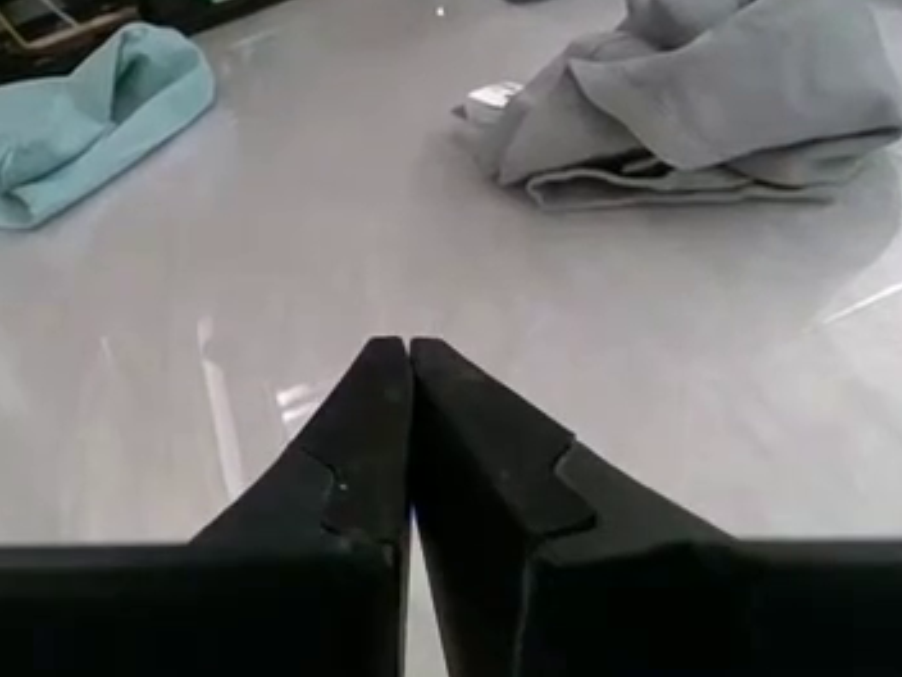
If the robot turned its wrist camera as little as possible so that the teal cloth at column 21, row 139 ended up dead centre, would it turn left or right?
=> left
Pulling the teal cloth at column 21, row 139 to centre it in the picture: is the leading edge its left or right side?
=> right
